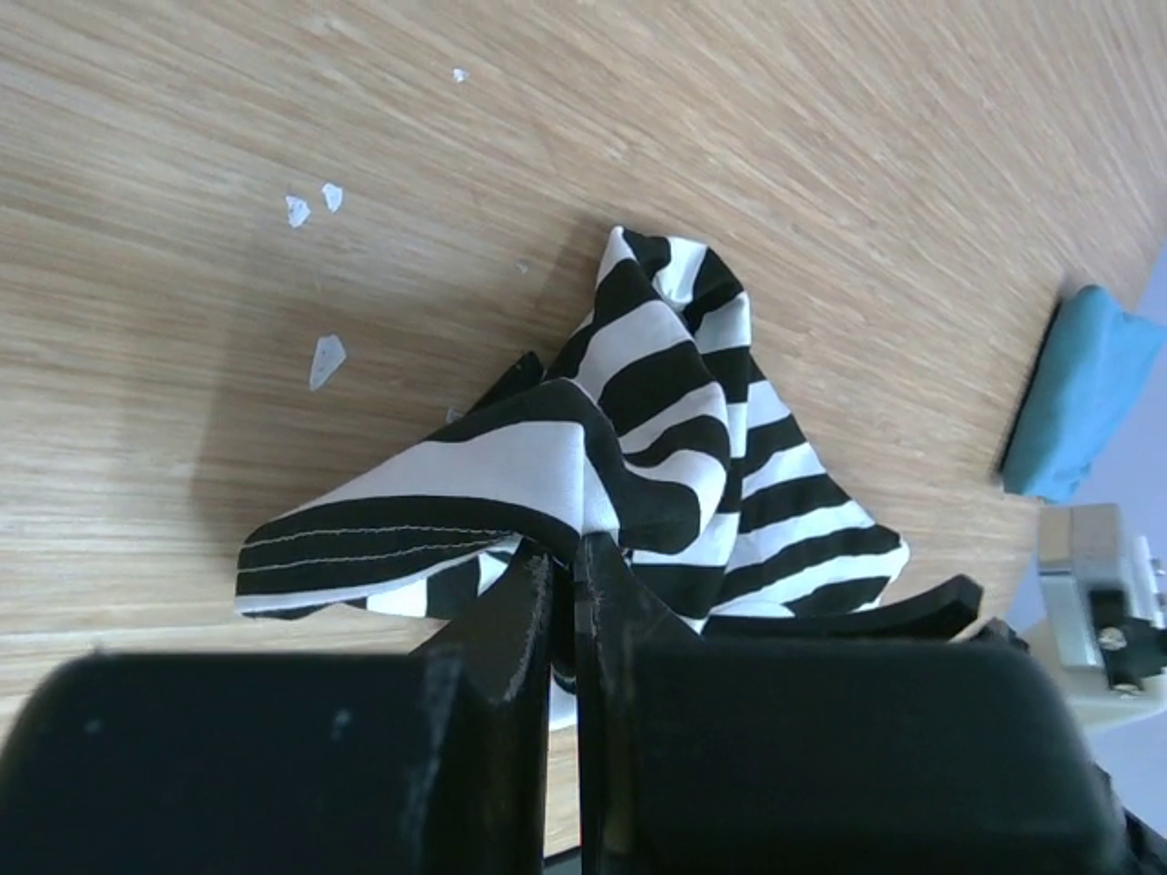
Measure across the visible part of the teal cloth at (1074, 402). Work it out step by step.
Physical span ≈ 16.3 cm
Edge pixels: (1032, 494), (1120, 306)
Span in pixels = √((1120 − 1032)² + (494 − 306)²) = 208 px
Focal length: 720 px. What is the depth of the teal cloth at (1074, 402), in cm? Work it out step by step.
Distance from the camera = focal length × physical span / span in pixels = 720 × 16.3 / 208 = 56.4 cm
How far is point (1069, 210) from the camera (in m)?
0.507
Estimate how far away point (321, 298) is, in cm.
19.8
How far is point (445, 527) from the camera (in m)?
0.155
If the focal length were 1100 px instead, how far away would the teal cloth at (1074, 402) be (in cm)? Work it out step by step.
Distance from the camera = focal length × physical span / span in pixels = 1100 × 16.3 / 208 = 86.2 cm
